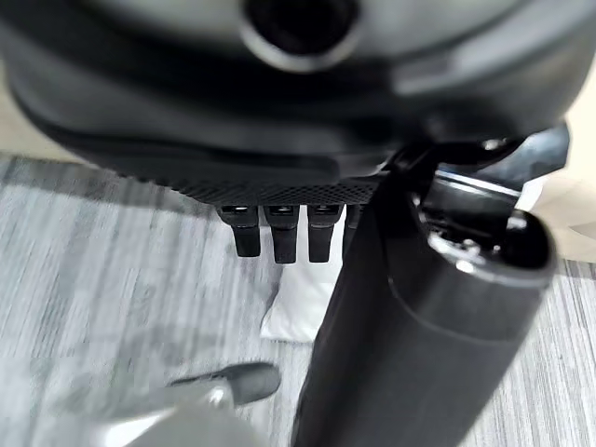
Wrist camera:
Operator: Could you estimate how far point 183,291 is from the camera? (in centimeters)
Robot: The depth is 60.5 centimeters.
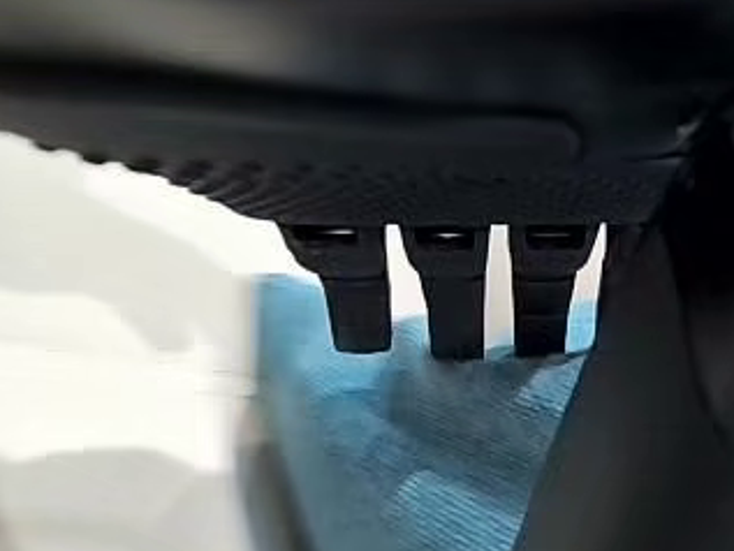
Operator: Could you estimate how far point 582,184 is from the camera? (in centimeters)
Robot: The depth is 7.6 centimeters.
